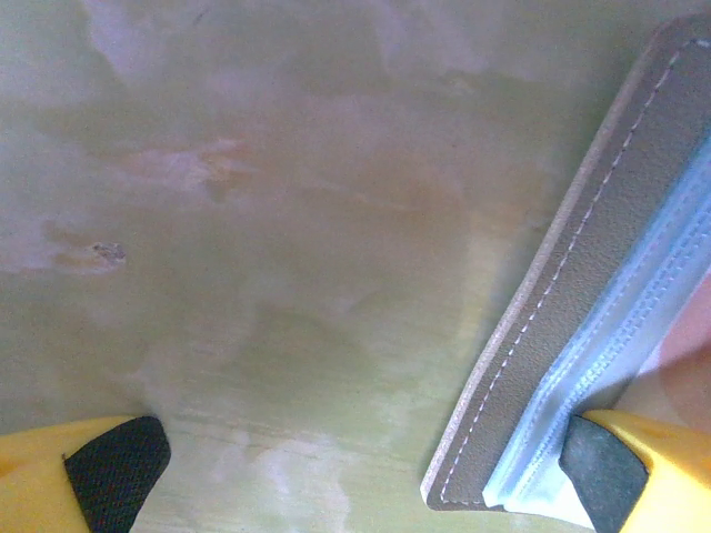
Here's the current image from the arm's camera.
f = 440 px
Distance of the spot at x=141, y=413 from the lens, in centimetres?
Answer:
Estimated at 8.8 centimetres.
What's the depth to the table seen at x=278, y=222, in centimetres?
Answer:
Estimated at 7.3 centimetres.
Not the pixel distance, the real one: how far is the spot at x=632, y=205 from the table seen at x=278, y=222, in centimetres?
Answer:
I get 6.0 centimetres.
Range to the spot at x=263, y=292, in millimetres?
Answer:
Maybe 78 millimetres.
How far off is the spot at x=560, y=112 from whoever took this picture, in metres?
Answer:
Its depth is about 0.069 metres.
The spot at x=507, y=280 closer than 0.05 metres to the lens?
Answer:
nope
